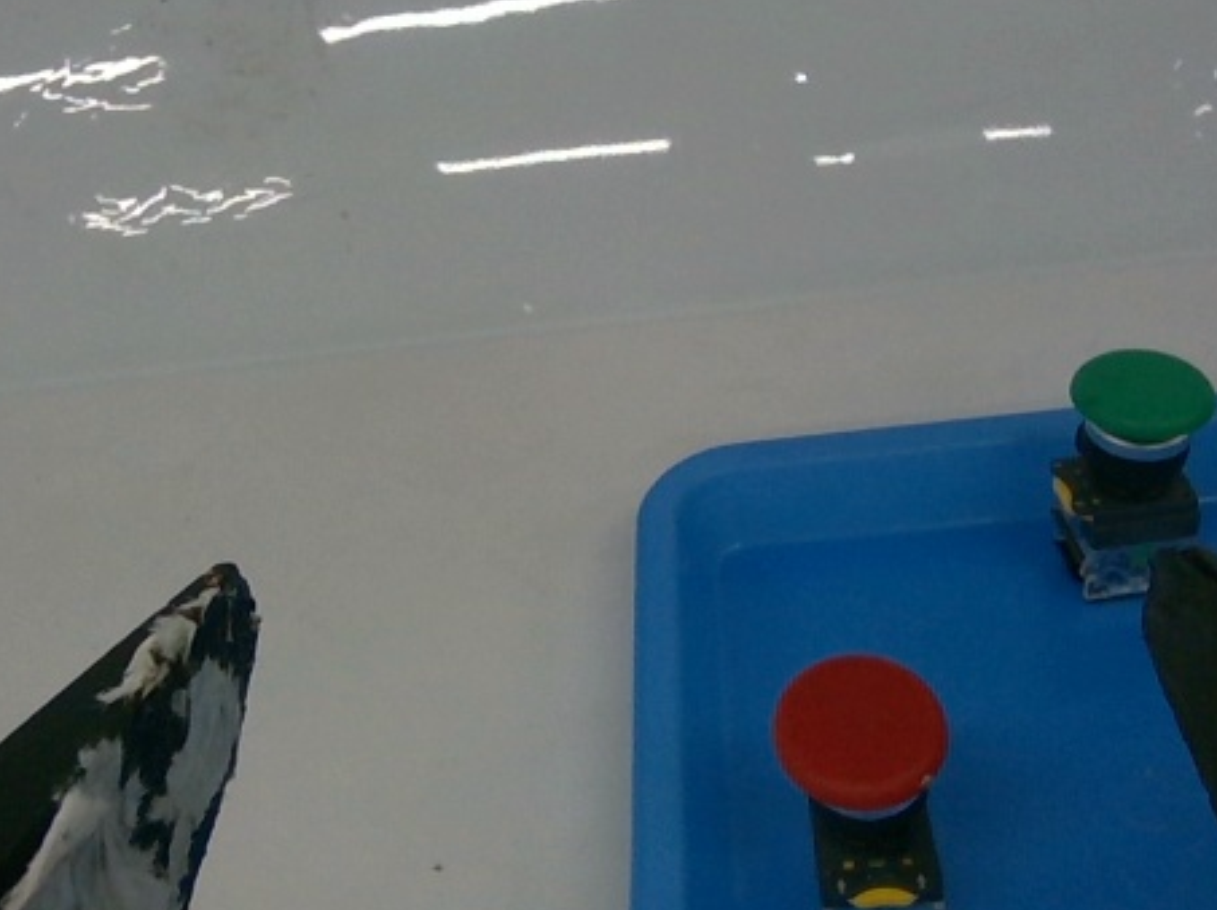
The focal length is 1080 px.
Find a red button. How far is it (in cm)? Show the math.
Position in the image: (861, 723)
Opposite edges: (775, 734), (947, 734)
Span in pixels = 947 - 775 = 172 px
Actual span ≈ 3.7 cm
Depth = focal length × actual span / span in pixels = 1080 × 3.7 / 172 = 23.2 cm
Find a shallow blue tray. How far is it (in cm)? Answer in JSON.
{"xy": [788, 554], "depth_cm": 38.0}
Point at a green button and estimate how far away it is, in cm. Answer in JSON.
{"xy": [1145, 395], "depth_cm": 30.8}
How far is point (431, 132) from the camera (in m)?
0.535
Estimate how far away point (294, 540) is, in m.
0.438
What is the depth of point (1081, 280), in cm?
50.5
